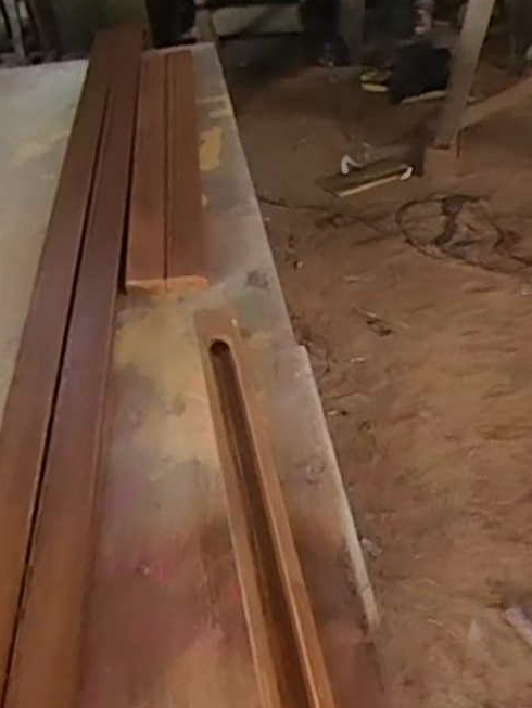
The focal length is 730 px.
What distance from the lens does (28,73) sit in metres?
1.751

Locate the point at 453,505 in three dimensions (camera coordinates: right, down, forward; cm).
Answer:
(42.9, 35.0, 169.9)

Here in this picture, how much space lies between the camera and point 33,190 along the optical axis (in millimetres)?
1368

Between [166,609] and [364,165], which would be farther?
[364,165]

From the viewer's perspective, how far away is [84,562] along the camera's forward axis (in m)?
0.767

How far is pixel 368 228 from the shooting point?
8.050 ft

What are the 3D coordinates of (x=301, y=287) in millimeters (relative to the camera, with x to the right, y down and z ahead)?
(105, -200, 2222)

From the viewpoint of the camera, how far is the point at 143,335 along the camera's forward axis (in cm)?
105.7

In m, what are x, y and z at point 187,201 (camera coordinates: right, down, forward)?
(-0.144, -0.278, 1.323)

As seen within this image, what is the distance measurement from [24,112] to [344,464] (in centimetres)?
110.2

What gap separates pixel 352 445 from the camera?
1.816m

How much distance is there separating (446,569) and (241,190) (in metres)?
0.909

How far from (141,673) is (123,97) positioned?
131.5 cm

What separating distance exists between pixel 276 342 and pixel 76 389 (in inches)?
11.14

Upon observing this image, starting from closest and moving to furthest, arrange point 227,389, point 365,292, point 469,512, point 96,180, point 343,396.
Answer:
point 227,389 → point 96,180 → point 469,512 → point 343,396 → point 365,292

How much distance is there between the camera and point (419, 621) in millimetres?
1483

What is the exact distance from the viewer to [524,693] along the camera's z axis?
1.395 meters

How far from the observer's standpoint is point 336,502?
839 millimetres

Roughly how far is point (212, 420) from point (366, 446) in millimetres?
954

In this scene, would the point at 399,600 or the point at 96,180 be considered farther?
the point at 399,600

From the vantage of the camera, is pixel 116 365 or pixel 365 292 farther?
pixel 365 292

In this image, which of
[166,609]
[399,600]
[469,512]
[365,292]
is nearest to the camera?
[166,609]

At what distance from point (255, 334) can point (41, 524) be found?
407 millimetres
